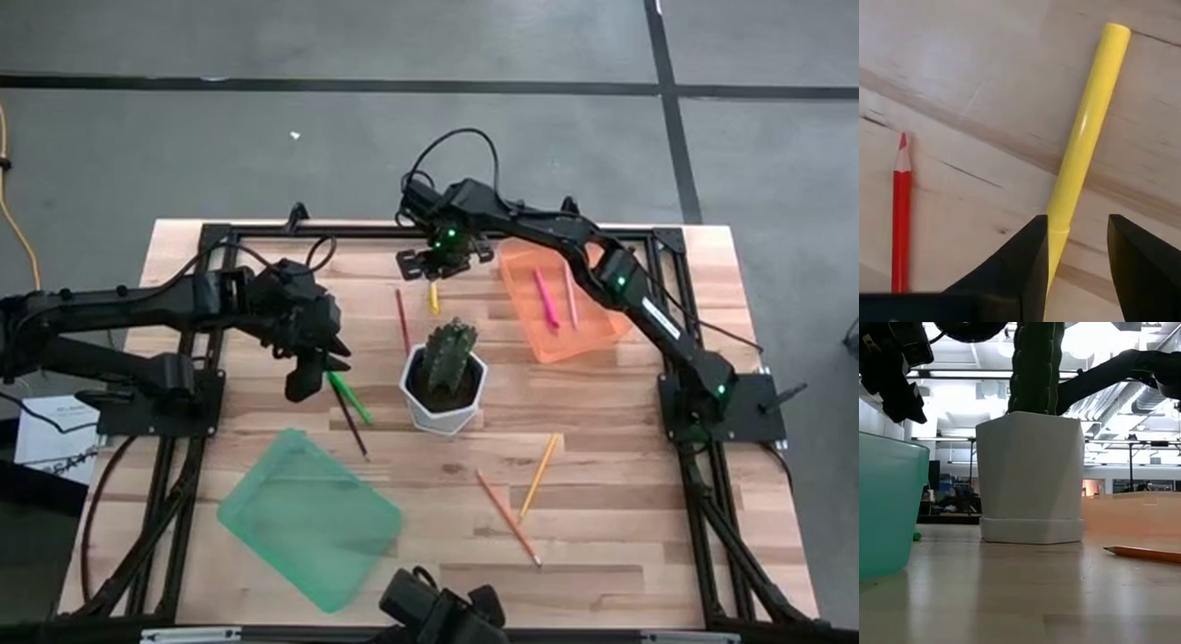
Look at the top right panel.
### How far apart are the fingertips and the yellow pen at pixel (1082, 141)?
About 31 mm.

